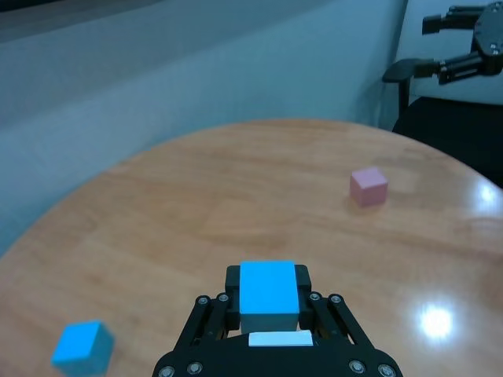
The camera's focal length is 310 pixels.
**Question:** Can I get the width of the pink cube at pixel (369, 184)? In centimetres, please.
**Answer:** 4.0 cm

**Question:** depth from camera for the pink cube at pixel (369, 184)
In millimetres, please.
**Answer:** 333 mm

